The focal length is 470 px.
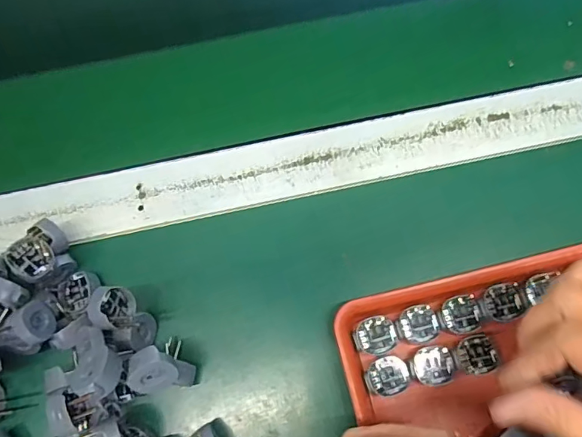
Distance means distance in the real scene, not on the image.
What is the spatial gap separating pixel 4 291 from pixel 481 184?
0.42 metres

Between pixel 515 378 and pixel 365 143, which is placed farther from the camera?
pixel 365 143

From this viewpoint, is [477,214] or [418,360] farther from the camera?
[477,214]

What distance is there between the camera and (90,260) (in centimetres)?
35.3

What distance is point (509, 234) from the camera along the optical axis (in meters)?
0.48

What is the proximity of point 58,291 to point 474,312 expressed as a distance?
0.29 m

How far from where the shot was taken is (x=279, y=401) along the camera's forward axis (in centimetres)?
31.6

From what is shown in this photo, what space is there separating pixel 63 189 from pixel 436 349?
11.72 inches

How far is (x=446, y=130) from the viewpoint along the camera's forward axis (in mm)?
369

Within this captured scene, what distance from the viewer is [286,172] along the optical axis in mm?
363

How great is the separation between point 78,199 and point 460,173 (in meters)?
0.36

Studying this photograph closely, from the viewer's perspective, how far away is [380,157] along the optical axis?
1.196ft

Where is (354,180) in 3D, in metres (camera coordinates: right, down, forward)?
(0.049, -0.029, 0.362)

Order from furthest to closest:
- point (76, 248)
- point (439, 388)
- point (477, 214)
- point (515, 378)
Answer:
point (477, 214) → point (76, 248) → point (439, 388) → point (515, 378)

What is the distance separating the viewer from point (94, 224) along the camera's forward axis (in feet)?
1.17

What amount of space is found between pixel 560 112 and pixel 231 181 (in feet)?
0.87

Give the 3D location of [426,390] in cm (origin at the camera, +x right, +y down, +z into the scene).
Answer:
(8.8, 11.2, 30.5)

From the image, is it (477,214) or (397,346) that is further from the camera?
(477,214)

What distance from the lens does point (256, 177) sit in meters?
0.36

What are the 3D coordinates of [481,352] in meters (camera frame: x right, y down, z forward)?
(0.126, 0.089, 0.310)

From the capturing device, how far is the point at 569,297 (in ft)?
0.78

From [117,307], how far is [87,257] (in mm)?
72

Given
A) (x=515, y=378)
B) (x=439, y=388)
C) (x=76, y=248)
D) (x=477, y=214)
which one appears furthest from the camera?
(x=477, y=214)
